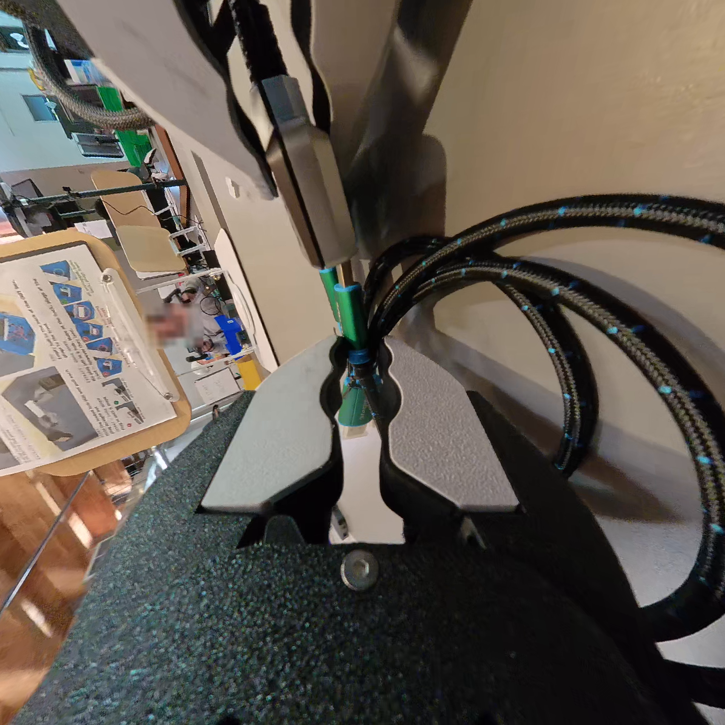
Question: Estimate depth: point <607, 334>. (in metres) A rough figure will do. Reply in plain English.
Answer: In this image, the depth of point <607, 334> is roughly 0.07m.

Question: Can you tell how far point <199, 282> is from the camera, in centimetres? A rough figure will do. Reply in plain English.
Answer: Point <199, 282> sits 200cm from the camera.

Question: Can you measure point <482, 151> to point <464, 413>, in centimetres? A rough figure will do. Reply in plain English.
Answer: The vector from point <482, 151> to point <464, 413> has a length of 8cm.

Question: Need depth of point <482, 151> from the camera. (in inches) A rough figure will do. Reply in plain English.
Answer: The distance between the lens and point <482, 151> is 3in.

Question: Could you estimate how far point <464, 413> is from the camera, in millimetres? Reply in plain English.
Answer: Seen from the camera, point <464, 413> lies at a depth of 86mm.

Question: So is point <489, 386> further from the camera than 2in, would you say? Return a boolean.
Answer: True

